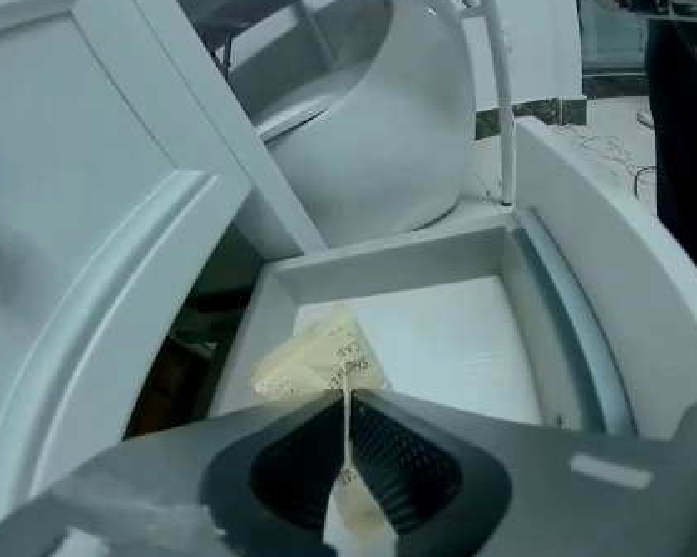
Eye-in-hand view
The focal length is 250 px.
Which is nearest the camera out of the white drawer floor @ x=464, y=346 and pixel x=142, y=163?
Answer: pixel x=142, y=163
Which is nearest the camera out of pixel x=461, y=73 and pixel x=371, y=301?
Answer: pixel x=371, y=301
Which is nearest the camera out of pixel x=315, y=207 and pixel x=208, y=205?
Answer: pixel x=208, y=205
Which is nearest the camera out of pixel x=449, y=263 and pixel x=488, y=120?
Answer: pixel x=449, y=263
Estimate, in the real 3D scene, the distance from the white drawer floor @ x=464, y=346 to pixel x=488, y=120.
Answer: roughly 106.1 centimetres
